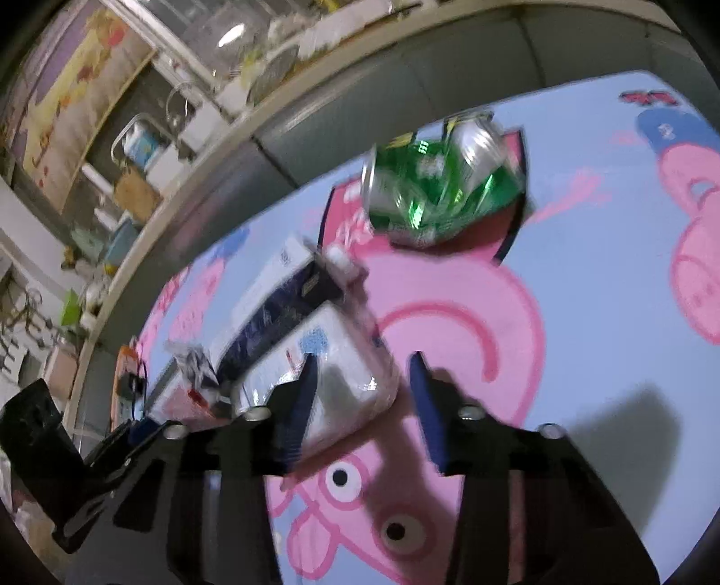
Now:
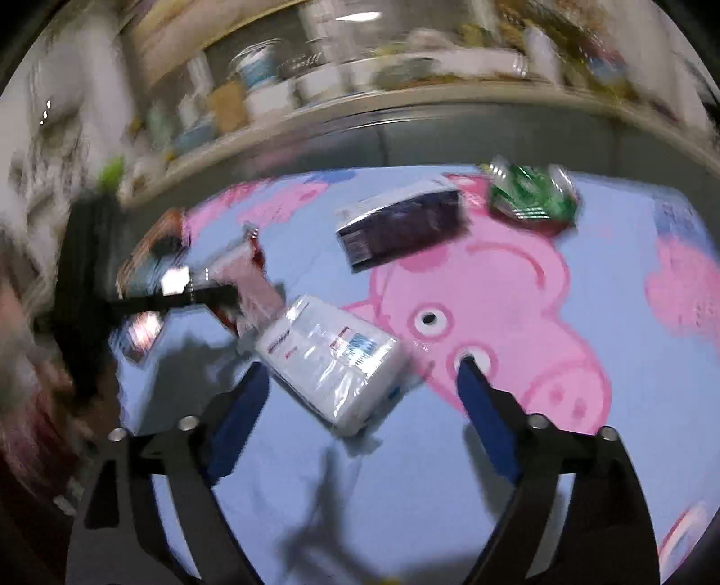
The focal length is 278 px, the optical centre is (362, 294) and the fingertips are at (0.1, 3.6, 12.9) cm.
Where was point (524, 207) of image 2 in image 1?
[431, 217]
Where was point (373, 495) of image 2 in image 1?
out of view
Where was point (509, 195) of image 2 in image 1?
[399, 213]
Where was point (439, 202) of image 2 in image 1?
[298, 291]
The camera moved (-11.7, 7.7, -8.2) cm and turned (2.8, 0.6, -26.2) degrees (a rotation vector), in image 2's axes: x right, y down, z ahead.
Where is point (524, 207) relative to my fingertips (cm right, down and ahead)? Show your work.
Match in image 1: (431, 217)
Lens distortion: too large to triangulate
Depth ~ 24.4 cm
Right of the camera ~ 16.8 cm
Down from the camera ~ -9.1 cm
Offset = (right, down, depth) - fingertips = (16.8, -9.1, 24.4) - (0.1, 3.6, 12.9) = (16.7, -12.7, 11.5) cm
Would the fingertips close on that exact spot? no
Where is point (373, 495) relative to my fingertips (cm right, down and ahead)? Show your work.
Match in image 1: out of view, so can't triangulate
Depth ~ 13.4 cm
Right of the camera ~ 0.6 cm
Down from the camera ~ 12.0 cm
Offset = (right, down, depth) - fingertips = (0.6, 12.0, 13.4) - (0.1, 3.6, 12.9) = (0.5, 8.4, 0.5) cm
Would the fingertips close on that exact spot? no
